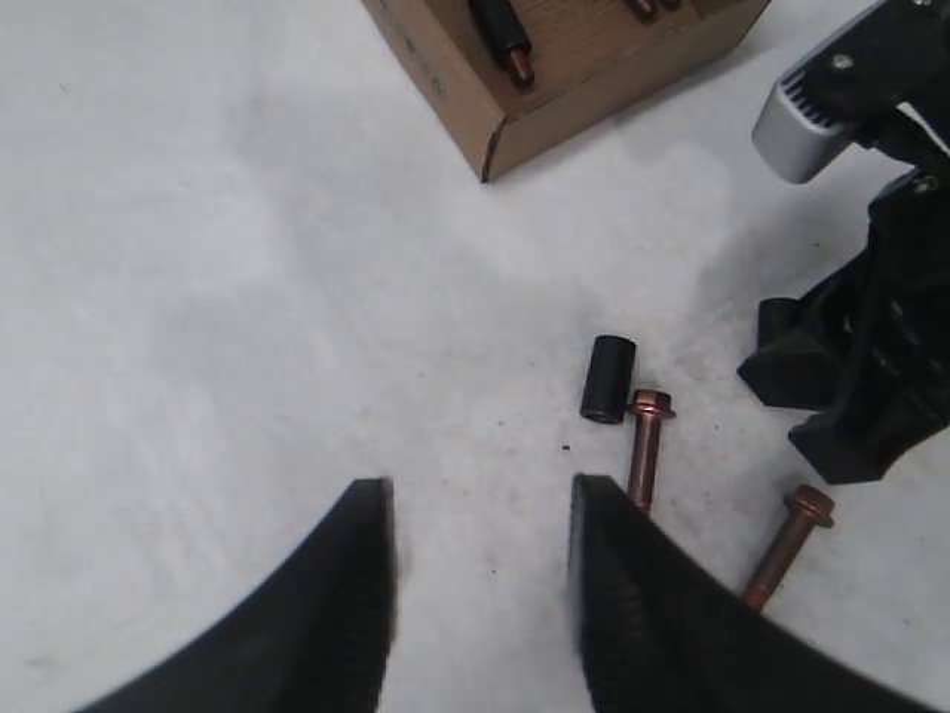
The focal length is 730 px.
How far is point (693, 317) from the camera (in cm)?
31.8
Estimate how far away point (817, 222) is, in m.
0.335
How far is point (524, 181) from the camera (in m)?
0.325
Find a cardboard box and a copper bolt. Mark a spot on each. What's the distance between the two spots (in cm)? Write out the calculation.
Cardboard box: pixel (658, 52), depth ≈ 30.8 cm
Copper bolt: pixel (809, 505), depth ≈ 29.0 cm
Gap in the image plane ≈ 19.3 cm
Depth gap = 30.8 − 29.0 = 1.8 cm
Straight-line distance = √(gap in the image plane² + depth gap²) = √(19.3² + 1.8²) = 19.4 cm
